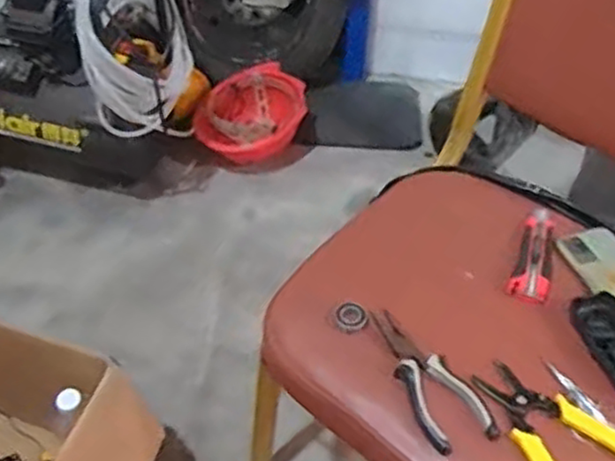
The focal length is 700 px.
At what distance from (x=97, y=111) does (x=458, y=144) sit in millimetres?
649

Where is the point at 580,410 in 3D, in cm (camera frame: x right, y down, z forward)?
(25.4, 16.7, 66.2)

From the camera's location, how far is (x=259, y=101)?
1.552 meters

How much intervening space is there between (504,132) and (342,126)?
38.9 cm

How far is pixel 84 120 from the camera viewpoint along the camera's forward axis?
4.187ft

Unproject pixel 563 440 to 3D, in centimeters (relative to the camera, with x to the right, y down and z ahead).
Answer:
(23.1, 18.9, 64.4)

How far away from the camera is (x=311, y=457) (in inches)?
43.14

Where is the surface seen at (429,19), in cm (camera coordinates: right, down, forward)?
(27.4, -47.2, 156.7)

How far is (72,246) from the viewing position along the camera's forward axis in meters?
1.331

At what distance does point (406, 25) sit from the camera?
158.2cm

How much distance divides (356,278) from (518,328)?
173 mm

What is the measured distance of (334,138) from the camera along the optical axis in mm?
1714

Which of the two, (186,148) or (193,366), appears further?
(186,148)

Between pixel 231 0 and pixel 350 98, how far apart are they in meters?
0.362

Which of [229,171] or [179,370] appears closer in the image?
[179,370]

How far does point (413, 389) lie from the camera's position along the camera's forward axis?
667mm

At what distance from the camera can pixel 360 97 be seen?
1.688 meters

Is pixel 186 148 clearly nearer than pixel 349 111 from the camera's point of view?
Yes

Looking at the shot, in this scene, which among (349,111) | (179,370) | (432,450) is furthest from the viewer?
(349,111)

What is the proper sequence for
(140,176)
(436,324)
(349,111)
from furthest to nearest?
(349,111), (140,176), (436,324)

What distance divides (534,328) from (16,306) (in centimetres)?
89.9

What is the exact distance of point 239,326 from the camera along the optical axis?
1.290m

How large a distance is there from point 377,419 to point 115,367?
380 millimetres
